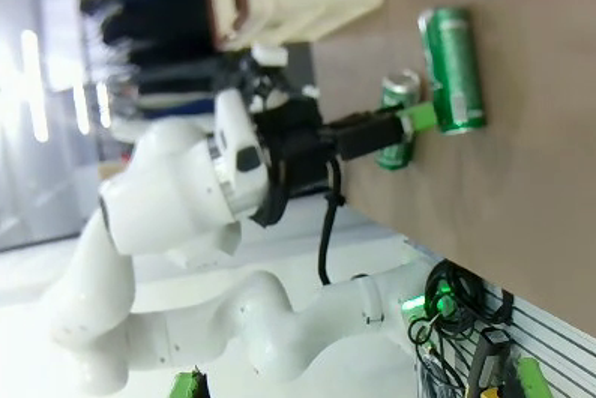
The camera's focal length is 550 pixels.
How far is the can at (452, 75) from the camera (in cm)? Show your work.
Physical size: about 12.9 cm
Opposite edges: (442, 8), (461, 133)
Size in pixels = sqrt((461 - 442)^2 + (133 - 8)^2) = 126 px
Distance from the camera = focal length * physical size / size in pixels = 550 * 12.9 / 126 = 56.3 cm
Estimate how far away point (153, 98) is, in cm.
165.8
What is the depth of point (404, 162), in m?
0.737
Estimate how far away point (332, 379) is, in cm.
192.0
